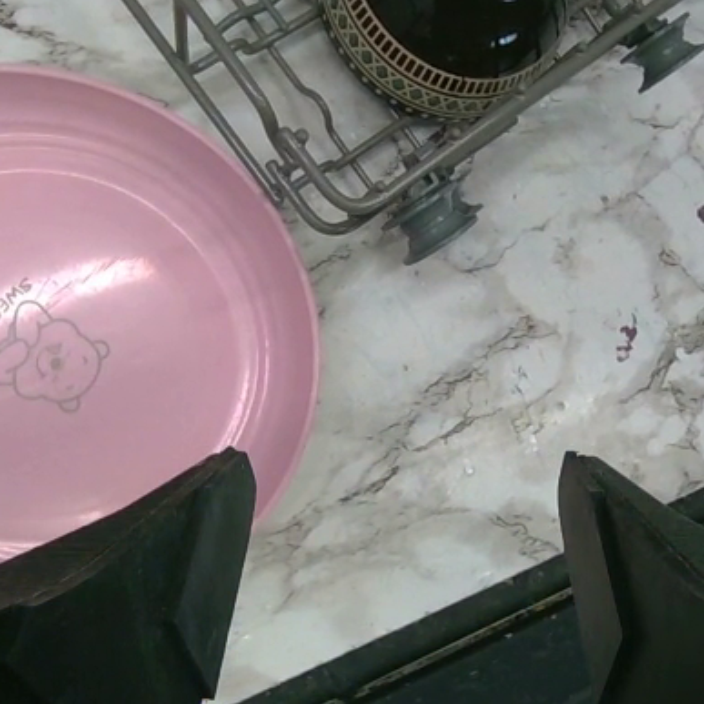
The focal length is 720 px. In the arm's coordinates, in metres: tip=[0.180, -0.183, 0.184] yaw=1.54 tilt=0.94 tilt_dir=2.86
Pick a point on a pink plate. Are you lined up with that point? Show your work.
Pink plate: pixel (80, 304)
Spot straight below the gripper: (306, 439)
Error right in the picture: about -0.083 m
Error up in the picture: about 0.051 m
Picture right, in the arm's axes = (cos(yaw), sin(yaw)) = (cos(1.54), sin(1.54)) = (0.031, 1.000)
Picture up, in the arm's axes = (-sin(yaw), cos(yaw)) = (-1.000, 0.031)
Move = error right * picture right + error up * picture up = -0.083 * (0.031, 1.000) + 0.051 * (-1.000, 0.031) = (-0.054, -0.081) m
Target = tip + move = (0.180, -0.183) + (-0.054, -0.081) = (0.126, -0.264) m
Length of the move = sqrt((-0.054)^2 + (-0.081)^2) = 0.097 m
Lined up (within 0.02 m)? 0.097 >= 0.02, so no
